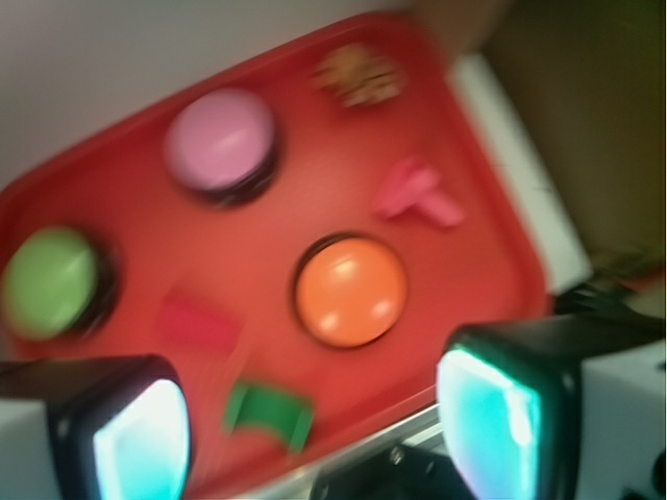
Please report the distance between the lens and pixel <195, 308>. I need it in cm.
roughly 26.5 cm
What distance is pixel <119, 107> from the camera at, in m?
roughly 0.277 m
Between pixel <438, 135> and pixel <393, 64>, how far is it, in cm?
roughly 7.5 cm
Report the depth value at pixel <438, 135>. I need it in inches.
roughly 11.2 in
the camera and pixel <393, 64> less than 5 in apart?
no
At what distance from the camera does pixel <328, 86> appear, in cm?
roughly 28.4 cm
